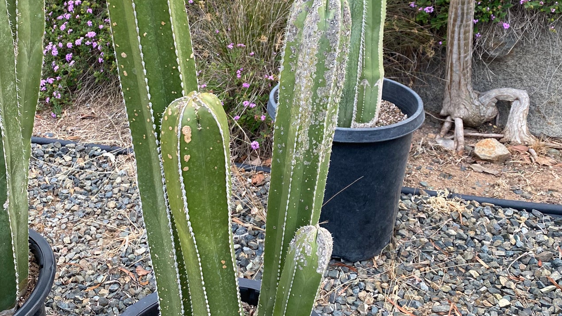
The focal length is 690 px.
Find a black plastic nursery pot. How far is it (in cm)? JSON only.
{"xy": [366, 177], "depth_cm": 197.5}
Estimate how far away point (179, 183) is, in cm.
95.8
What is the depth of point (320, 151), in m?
1.173
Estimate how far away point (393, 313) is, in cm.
182.5
